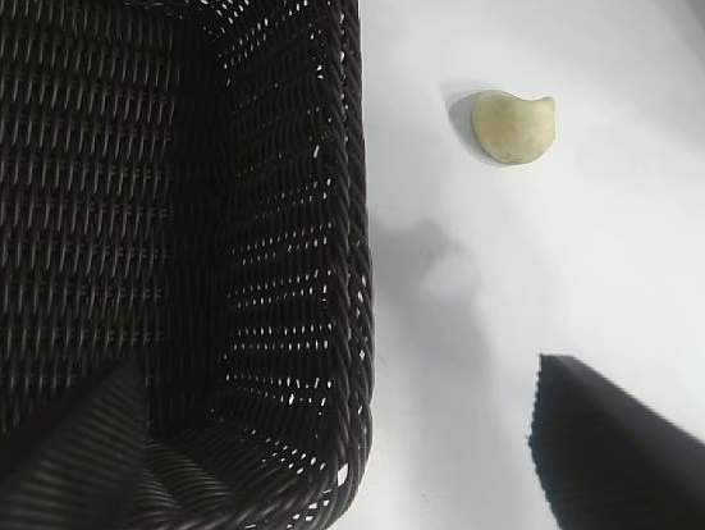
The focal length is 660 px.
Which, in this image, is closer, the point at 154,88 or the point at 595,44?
the point at 154,88

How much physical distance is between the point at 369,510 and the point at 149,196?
0.240 metres

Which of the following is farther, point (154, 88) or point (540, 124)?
point (540, 124)

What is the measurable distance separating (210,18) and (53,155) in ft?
0.473

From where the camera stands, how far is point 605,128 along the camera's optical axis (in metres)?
0.660

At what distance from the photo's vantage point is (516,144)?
0.579m

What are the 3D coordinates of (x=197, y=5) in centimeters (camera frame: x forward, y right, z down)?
(43.1, -10.2, -17.0)

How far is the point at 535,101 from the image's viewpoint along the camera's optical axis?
0.568 meters

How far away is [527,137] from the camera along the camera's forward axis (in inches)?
22.73

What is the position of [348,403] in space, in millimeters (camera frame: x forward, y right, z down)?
(289, -2, 60)

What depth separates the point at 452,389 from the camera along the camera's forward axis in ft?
1.609

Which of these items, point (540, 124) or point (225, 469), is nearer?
point (225, 469)

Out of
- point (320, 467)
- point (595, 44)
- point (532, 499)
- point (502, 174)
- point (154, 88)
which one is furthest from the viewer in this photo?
point (595, 44)

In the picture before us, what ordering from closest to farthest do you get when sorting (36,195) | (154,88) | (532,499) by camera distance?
(36,195) → (154,88) → (532,499)

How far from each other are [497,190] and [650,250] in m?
0.186

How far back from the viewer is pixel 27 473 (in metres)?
0.076

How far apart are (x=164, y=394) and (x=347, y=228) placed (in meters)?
0.139

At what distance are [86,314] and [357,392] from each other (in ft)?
0.511

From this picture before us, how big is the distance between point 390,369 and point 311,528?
0.215 metres

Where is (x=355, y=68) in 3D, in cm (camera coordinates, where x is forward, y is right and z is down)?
(35.0, 0.1, -10.5)

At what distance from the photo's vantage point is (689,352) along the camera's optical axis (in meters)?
0.629

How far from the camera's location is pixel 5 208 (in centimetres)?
34.4

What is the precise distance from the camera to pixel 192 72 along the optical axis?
0.421 m
